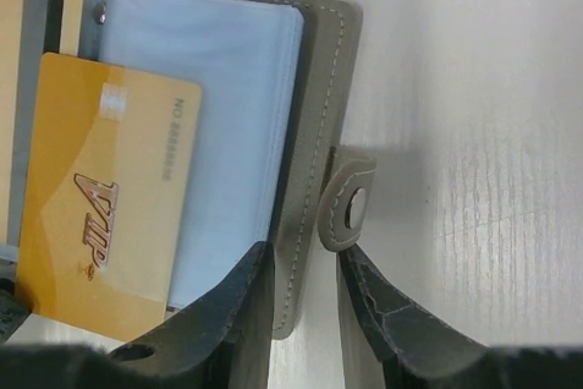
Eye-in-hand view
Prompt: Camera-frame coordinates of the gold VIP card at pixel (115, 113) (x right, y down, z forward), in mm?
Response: (-58, -24, 159)

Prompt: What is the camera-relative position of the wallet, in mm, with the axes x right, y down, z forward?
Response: (-13, -42, 148)

